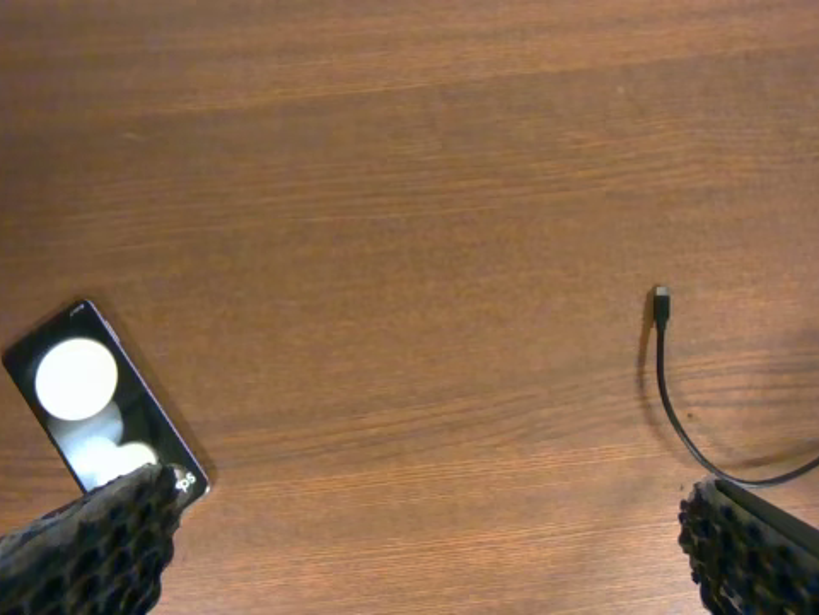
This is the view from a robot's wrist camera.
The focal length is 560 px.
[request] how far ahead along the gripper direction is the phone at pixel x=87, y=393
Measure in metres.
[reply] Roughly 0.245 meters.
[request] I need to line up with the phone at pixel x=87, y=393. How far sideways, in metres?
[reply] Left: 0.246 meters.
